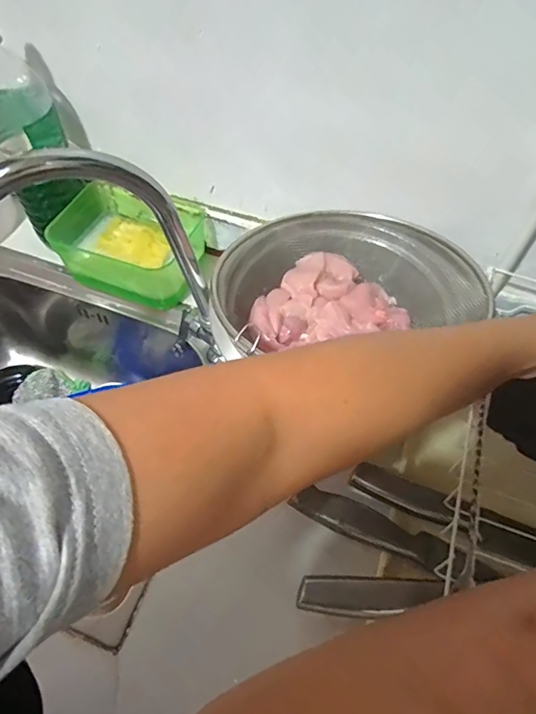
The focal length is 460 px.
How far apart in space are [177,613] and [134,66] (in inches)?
21.73

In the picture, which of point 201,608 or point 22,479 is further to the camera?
point 201,608

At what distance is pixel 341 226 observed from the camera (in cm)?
48.7

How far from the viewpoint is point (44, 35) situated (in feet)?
1.594

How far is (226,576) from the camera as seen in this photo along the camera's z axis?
0.412m

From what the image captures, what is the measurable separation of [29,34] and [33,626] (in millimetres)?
569

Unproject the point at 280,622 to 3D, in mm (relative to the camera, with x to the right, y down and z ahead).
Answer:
(11, 224, 391)

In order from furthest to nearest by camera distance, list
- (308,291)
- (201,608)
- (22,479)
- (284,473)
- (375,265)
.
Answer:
(375,265), (308,291), (201,608), (284,473), (22,479)

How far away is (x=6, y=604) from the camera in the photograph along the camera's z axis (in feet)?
0.403

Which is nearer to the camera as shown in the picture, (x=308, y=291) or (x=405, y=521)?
(x=405, y=521)

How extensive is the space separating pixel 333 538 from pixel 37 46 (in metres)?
0.583

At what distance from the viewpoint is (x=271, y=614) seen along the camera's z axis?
39.6cm

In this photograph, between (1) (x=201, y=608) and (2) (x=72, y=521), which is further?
(1) (x=201, y=608)

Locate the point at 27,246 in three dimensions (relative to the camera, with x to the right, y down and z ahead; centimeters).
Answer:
(-34.4, -15.8, 66.3)

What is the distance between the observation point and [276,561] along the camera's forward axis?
1.364ft

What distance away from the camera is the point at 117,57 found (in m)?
0.502

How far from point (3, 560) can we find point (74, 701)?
316 millimetres

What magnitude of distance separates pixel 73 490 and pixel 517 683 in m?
0.237

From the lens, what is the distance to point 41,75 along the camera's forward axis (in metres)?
0.506

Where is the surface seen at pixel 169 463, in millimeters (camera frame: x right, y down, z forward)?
(-35, 38, 165)

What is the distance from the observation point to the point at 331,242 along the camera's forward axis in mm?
499

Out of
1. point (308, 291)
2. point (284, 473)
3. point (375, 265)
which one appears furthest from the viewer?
point (375, 265)

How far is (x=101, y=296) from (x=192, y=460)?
49.2cm
